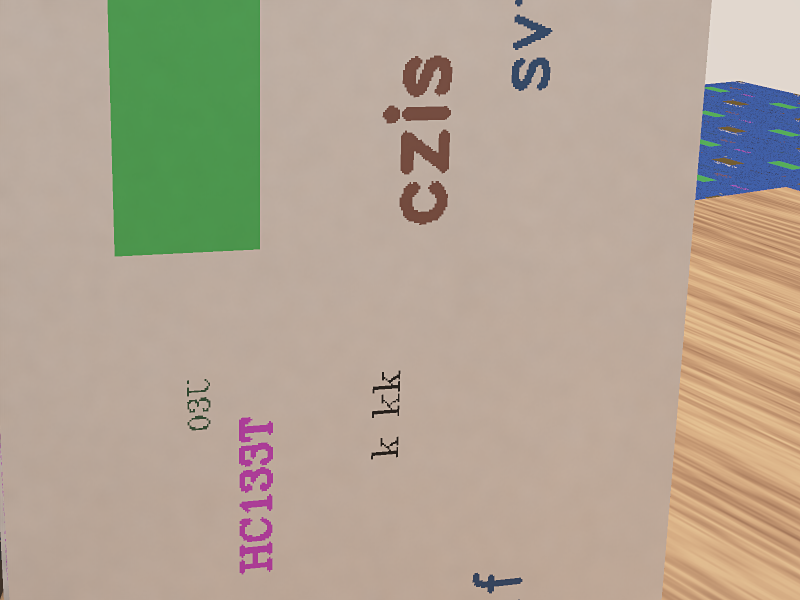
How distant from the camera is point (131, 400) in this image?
0.322 metres

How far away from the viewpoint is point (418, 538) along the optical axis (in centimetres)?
34.9

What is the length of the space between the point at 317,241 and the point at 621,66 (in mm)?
71

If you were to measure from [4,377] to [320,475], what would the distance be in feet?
0.225

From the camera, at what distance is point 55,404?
0.318m

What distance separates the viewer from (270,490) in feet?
1.103

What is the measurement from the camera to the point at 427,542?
1.149 feet

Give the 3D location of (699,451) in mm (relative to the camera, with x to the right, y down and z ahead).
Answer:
(105, 53, 569)

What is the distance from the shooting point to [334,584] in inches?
13.66

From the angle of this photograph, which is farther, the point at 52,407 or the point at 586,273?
the point at 586,273

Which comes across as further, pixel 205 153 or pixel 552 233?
pixel 552 233

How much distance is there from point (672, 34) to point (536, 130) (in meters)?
0.034

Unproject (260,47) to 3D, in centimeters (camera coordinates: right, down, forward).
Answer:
(-2.7, -4.8, 30.8)

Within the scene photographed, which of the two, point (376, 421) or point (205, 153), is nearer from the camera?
point (205, 153)

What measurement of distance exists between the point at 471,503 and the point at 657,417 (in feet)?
0.149

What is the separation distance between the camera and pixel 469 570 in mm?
355

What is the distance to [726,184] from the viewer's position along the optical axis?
178.10 inches

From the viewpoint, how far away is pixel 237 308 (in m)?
0.322

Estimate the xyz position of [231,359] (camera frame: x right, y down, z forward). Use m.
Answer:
(-0.034, 0.012, 0.325)

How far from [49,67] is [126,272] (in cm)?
4.2

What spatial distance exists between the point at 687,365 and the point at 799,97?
542.9 centimetres
